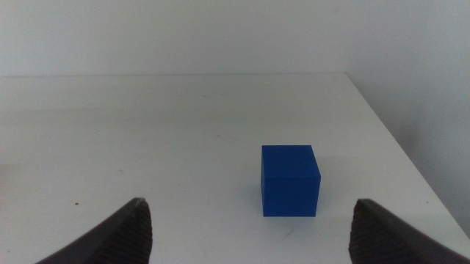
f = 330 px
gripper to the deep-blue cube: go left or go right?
Right.
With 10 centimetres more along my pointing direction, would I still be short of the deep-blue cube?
Yes.
